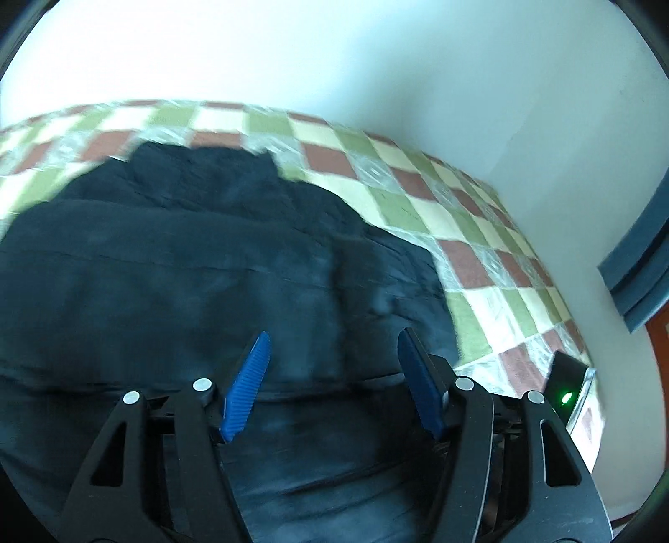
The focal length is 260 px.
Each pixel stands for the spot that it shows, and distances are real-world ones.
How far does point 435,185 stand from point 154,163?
50.6cm

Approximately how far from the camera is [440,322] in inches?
8.73

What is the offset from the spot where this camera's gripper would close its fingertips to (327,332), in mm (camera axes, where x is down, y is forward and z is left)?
(7, 46, 5)

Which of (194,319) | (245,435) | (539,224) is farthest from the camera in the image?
(539,224)

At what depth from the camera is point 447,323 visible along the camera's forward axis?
0.227 m

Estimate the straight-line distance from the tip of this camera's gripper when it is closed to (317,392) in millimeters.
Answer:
45

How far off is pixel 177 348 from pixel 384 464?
0.487 ft

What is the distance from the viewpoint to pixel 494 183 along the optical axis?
0.627m

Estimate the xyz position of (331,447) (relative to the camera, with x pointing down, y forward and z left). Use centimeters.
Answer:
(10.6, 13.0, 0.2)

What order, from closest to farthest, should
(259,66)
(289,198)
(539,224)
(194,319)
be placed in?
(194,319) → (289,198) → (259,66) → (539,224)

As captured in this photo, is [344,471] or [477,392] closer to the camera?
[477,392]

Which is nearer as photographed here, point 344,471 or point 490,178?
point 344,471

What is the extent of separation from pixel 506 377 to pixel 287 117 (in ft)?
1.897

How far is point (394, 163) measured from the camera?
48.7 cm

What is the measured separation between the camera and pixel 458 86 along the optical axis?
1.518 ft

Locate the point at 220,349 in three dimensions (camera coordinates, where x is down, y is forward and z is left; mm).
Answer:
(46, 139, 69)

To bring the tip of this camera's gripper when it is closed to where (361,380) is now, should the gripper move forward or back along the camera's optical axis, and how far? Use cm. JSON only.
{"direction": "forward", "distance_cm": 3.1}

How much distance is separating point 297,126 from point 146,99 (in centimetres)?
33.9

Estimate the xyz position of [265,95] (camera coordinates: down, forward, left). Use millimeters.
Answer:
(-361, 417, 139)

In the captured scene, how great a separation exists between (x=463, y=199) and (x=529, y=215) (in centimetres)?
23.5

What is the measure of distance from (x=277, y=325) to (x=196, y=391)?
0.104 metres

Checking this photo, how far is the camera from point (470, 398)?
0.060 meters

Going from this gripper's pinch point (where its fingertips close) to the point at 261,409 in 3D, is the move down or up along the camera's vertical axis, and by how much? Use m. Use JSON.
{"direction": "down", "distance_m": 0.045}

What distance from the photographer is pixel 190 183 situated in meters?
0.214

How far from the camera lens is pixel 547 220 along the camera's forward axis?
19.21 inches

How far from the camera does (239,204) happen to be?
0.727ft

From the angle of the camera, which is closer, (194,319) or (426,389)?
(426,389)
